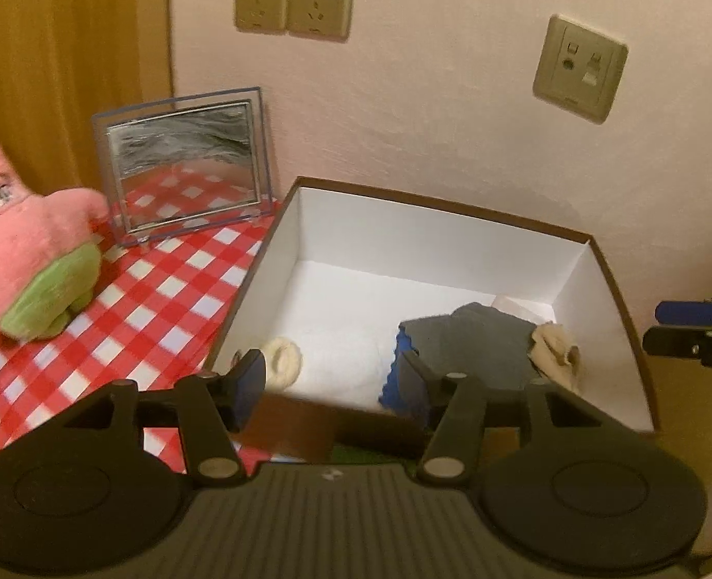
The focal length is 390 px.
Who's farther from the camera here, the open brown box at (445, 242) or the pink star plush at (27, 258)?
The open brown box.
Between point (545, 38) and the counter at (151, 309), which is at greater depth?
The counter at (151, 309).
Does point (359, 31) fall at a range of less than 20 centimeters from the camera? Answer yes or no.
No.
